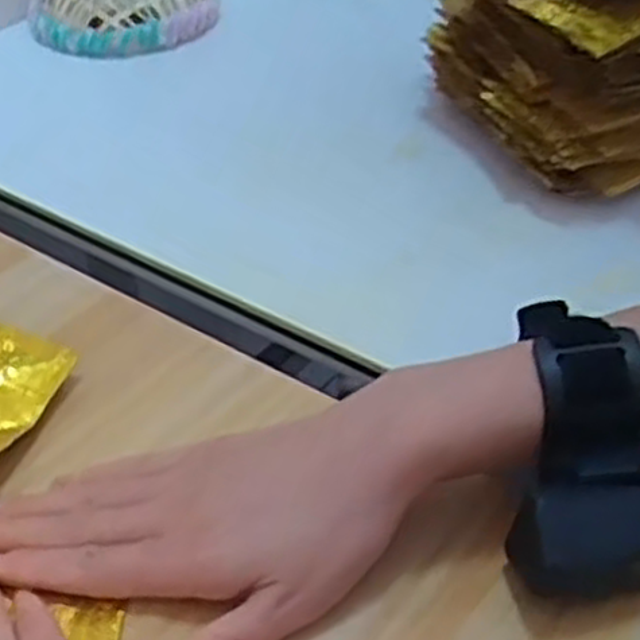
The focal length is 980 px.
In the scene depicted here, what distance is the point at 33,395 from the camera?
15.83 inches

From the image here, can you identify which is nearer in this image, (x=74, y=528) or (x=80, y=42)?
(x=74, y=528)

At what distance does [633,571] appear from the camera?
33.5cm

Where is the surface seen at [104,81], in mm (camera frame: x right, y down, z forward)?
(-141, -153, 661)

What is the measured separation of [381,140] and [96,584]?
34.5 centimetres

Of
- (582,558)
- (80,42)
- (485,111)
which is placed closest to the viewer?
(582,558)

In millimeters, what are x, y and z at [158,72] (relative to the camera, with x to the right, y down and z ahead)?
(-106, -159, 661)

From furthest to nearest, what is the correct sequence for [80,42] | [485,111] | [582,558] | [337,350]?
[80,42]
[485,111]
[337,350]
[582,558]

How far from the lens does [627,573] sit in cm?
33.5

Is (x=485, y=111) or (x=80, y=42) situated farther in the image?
(x=80, y=42)

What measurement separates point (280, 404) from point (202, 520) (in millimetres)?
92

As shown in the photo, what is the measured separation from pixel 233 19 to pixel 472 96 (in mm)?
210

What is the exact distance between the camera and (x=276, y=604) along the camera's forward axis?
0.313 metres

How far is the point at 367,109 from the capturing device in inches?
24.25

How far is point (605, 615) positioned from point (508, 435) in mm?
71

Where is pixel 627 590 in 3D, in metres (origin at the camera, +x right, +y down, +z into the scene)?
(0.107, 0.094, 0.336)

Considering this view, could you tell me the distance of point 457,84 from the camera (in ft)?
1.834

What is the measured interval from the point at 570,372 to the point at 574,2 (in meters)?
0.225

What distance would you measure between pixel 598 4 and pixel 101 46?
1.062ft

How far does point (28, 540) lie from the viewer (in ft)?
1.126

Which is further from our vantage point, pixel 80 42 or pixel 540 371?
pixel 80 42

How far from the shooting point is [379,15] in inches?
25.60

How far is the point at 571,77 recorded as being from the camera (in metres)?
0.491
